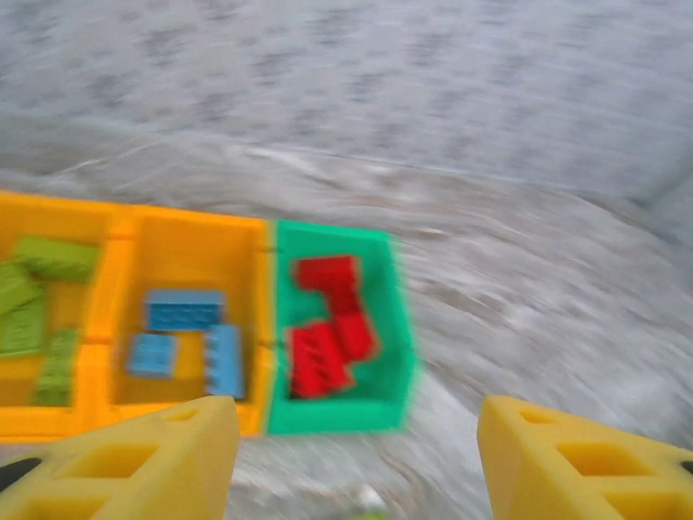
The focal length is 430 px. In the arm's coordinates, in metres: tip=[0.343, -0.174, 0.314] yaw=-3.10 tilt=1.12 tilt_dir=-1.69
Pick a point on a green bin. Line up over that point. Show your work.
Green bin: pixel (336, 414)
Spot straight below the gripper: below the picture
Offset right in the picture ≈ 0.064 m
Offset up in the picture ≈ 0.081 m
Picture right, in the arm's axes = (cos(yaw), sin(yaw)) = (cos(-3.10), sin(-3.10)) = (-0.999, -0.042)
Picture up, in the arm's axes = (-sin(yaw), cos(yaw)) = (0.042, -0.999)
Move = offset right · picture right + offset up · picture up = 0.064 · (-0.999, -0.042) + 0.081 · (0.042, -0.999) = (-0.061, -0.084) m
Target = tip + move = (0.343, -0.174) + (-0.061, -0.084) = (0.282, -0.258) m
Distance to move = √((-0.061)² + (-0.084)²) = 0.104 m
Already lined up (within 0.02 m)? 0.104 ≥ 0.02, so no
